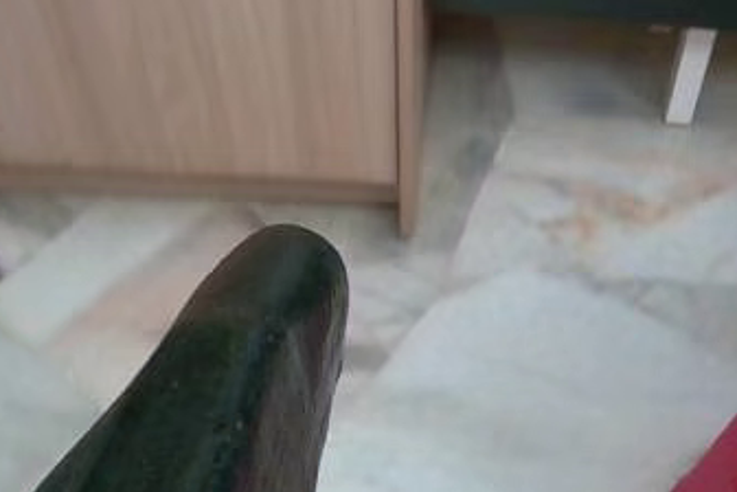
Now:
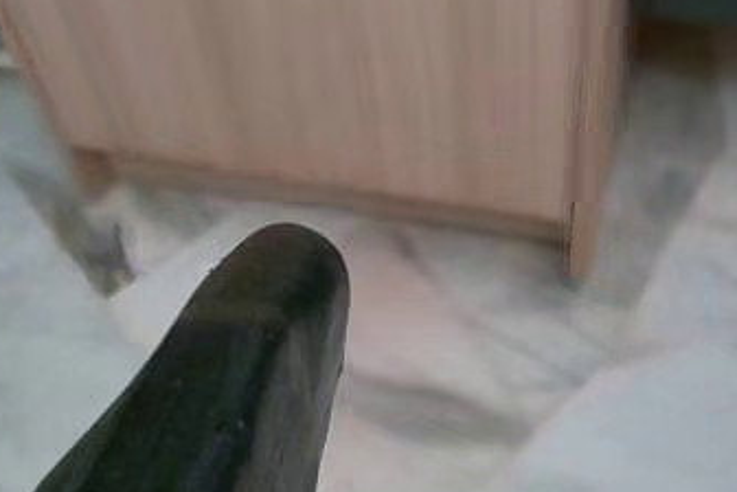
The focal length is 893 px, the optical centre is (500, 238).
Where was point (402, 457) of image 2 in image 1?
hidden
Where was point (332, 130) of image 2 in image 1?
[184, 125]
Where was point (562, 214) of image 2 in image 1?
[391, 180]
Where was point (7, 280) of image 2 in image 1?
out of view
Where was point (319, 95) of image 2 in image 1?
[171, 95]
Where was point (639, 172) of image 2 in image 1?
[446, 141]
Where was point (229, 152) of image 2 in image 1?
[86, 153]
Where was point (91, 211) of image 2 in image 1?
out of view
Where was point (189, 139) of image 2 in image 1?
[46, 144]
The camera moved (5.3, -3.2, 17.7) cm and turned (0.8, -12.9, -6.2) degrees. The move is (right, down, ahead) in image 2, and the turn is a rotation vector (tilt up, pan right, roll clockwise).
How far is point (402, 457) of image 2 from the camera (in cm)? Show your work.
In image 1: hidden, so can't triangulate
Depth ≈ 76.6 cm
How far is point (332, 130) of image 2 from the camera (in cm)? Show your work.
In image 1: (184, 125)
Lens distortion: small
Corrected for the turn = (184, 125) rotated by (-0.8, 12.9, 6.2) degrees = (409, 122)
Disparity in x = 409 - 332 = 77 px
Pixels from centre = 409 - 500 = -91 px
Depth = (focal length × move right - pixels from centre × move ahead) / disparity = (893 × 5.3 - (-91) × 17.7) / 77 = (4732.9 - (-1610.7)) / 77 = 6343.6 / 77 = 82.4 cm
